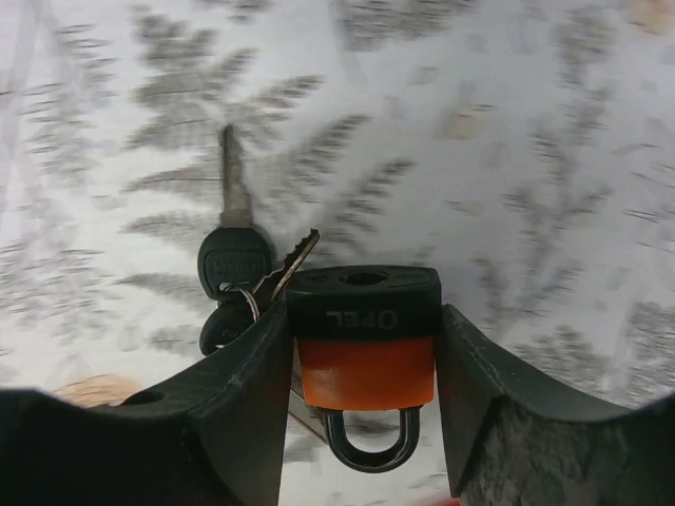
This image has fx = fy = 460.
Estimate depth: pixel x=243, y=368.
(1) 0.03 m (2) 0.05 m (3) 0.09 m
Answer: (3)
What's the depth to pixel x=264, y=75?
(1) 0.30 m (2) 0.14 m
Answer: (2)
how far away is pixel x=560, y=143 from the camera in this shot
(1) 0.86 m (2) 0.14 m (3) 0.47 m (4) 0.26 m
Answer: (2)
